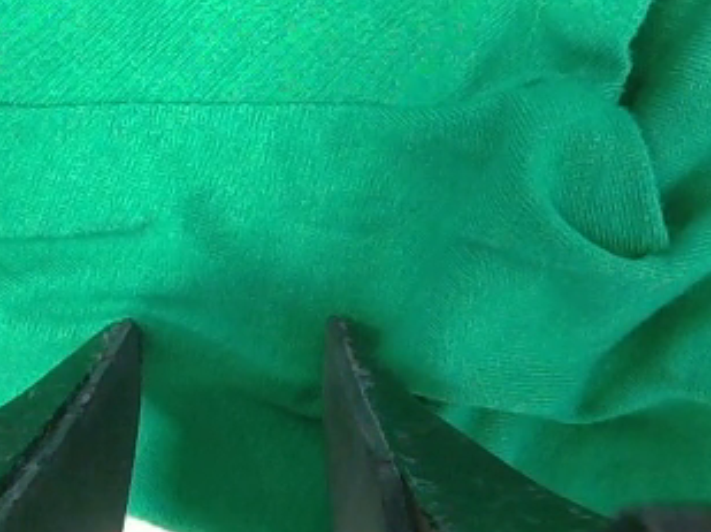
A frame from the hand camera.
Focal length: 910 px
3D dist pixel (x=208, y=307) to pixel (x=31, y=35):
5.0 centimeters.
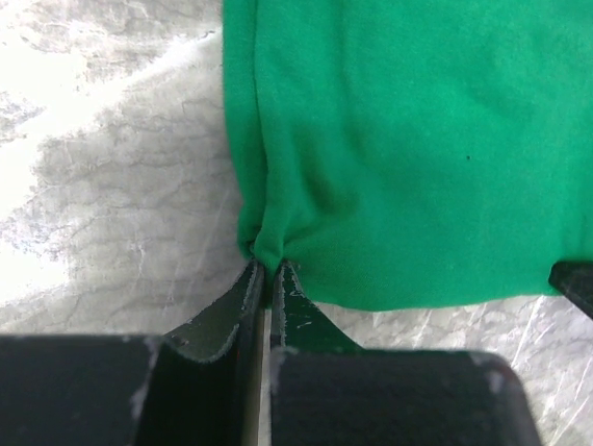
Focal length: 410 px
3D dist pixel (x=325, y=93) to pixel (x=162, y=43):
5.8 centimeters.
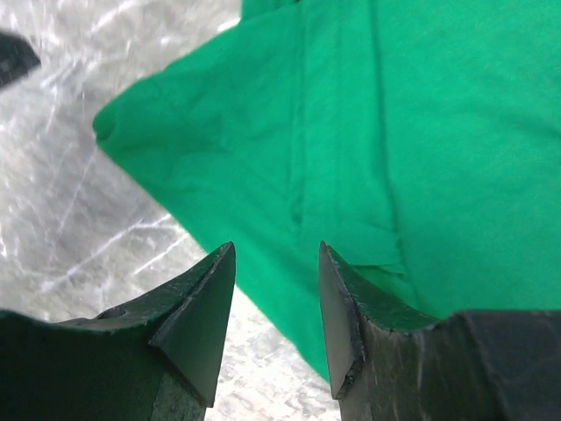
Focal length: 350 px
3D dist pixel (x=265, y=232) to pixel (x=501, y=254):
14.2 centimeters.
